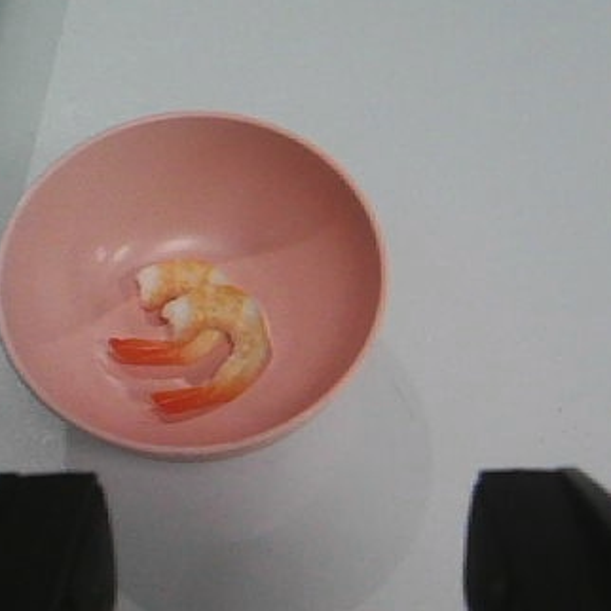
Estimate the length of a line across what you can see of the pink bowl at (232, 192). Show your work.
True size: about 13.2 cm
Edge pixels: (23, 199), (356, 365)
Size in pixels = sqrt((356 - 23)^2 + (365 - 199)^2) = 372 px
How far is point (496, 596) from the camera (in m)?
0.102
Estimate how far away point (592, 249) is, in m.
0.398
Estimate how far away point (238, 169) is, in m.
0.362
